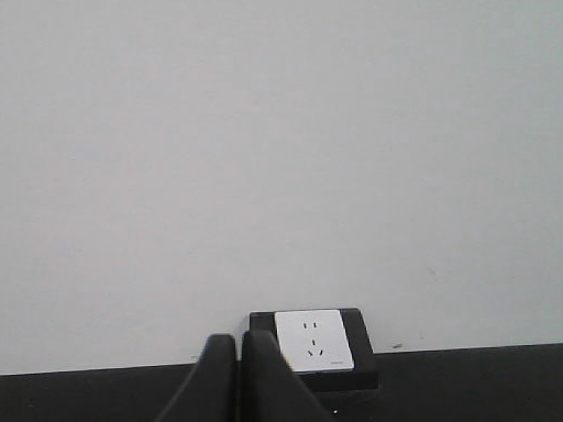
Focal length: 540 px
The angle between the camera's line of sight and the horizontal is 11°.
